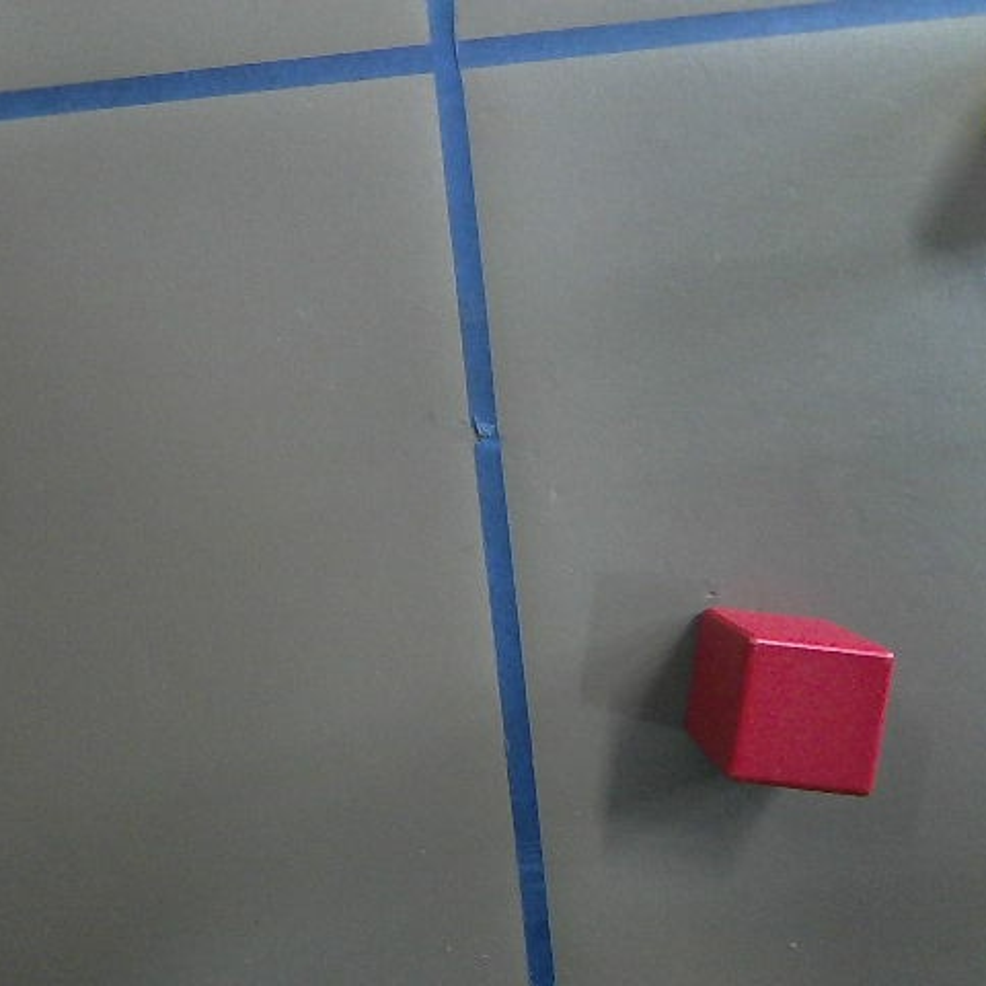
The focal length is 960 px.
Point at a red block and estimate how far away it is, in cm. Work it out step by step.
Position in the image: (789, 689)
Endpoints: (693, 688), (884, 714)
Span in the image = sqrt((884 - 693)**2 + (714 - 688)**2) = 193 px
True span ~ 6.3 cm
Depth = focal length * true span / span in the image = 960 * 6.3 / 193 = 31.3 cm
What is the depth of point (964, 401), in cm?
35.0
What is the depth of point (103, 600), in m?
0.351
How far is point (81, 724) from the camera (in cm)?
35.4
